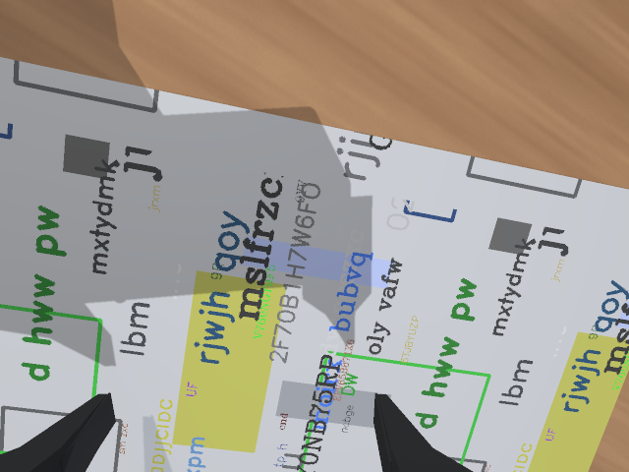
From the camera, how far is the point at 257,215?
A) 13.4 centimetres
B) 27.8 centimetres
A

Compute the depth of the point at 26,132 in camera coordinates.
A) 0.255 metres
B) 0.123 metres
B

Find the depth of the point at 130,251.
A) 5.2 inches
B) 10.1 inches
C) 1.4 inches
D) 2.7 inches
A

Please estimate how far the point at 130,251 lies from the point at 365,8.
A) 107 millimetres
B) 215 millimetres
A

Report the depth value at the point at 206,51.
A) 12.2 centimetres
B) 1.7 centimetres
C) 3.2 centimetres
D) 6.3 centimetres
A

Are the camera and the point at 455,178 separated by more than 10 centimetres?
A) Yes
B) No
A

